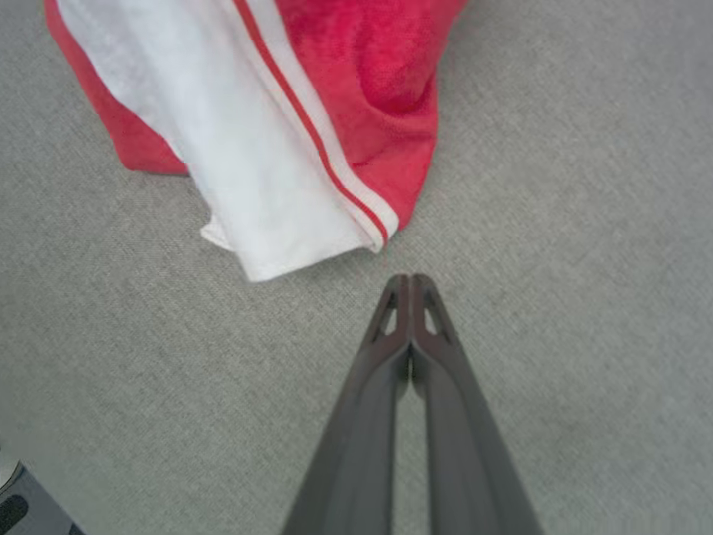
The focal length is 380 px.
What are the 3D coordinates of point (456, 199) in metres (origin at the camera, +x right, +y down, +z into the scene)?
(0.046, -0.031, 0.168)

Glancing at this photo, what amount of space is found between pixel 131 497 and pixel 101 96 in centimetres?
16.4

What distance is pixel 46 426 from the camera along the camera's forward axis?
174 mm

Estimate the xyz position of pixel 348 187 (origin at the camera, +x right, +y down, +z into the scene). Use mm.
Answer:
(-3, -31, 147)

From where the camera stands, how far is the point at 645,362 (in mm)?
165

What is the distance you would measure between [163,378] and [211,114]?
0.12 m

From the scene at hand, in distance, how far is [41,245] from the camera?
17.5 cm

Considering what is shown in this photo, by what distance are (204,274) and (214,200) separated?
6.1 cm

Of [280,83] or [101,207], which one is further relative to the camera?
[101,207]

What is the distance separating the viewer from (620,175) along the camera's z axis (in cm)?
17.1

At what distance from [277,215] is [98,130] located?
111 millimetres

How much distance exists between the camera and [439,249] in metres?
0.17

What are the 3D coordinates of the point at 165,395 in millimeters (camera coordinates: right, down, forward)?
(-81, 55, 170)

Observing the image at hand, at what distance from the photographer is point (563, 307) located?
0.17m

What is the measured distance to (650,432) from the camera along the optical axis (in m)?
0.16

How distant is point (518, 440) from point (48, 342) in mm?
211

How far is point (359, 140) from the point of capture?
0.14 meters

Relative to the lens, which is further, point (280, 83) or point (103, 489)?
point (103, 489)

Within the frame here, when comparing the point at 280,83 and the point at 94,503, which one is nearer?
the point at 280,83

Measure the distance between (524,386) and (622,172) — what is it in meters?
0.12

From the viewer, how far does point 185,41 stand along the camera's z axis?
10.5 cm
